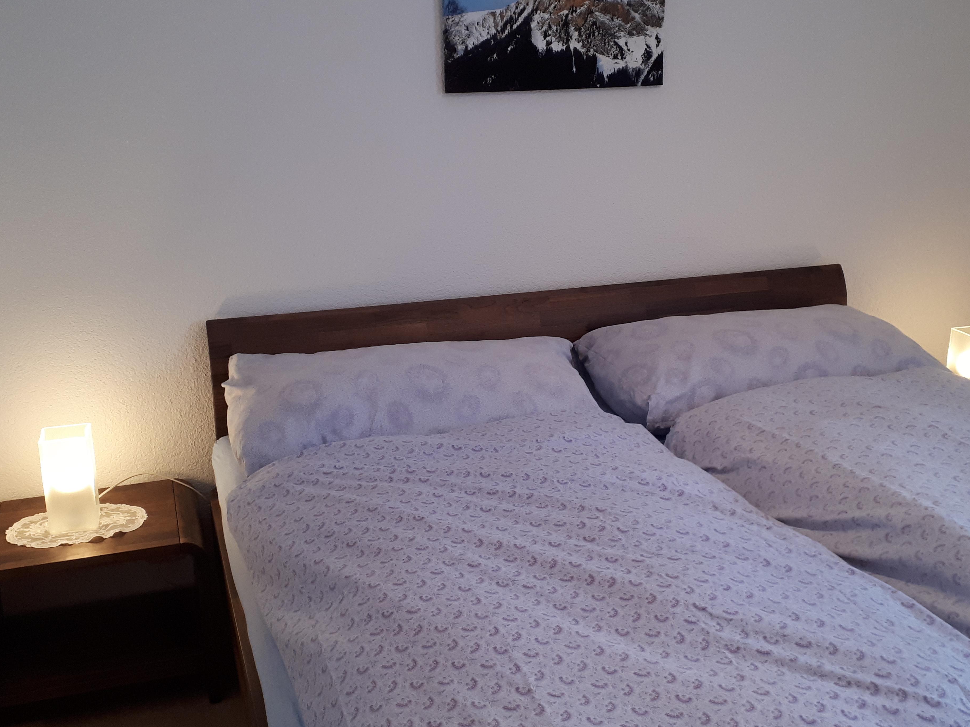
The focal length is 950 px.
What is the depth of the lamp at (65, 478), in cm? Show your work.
Opposite edges: (63, 425), (76, 531)
True span ≈ 23.6 cm
Apparent span = sqrt((76 - 63)^2 + (531 - 425)^2) = 107 px
Distance = focal length * true span / apparent span = 950 * 23.6 / 107 = 209.5 cm
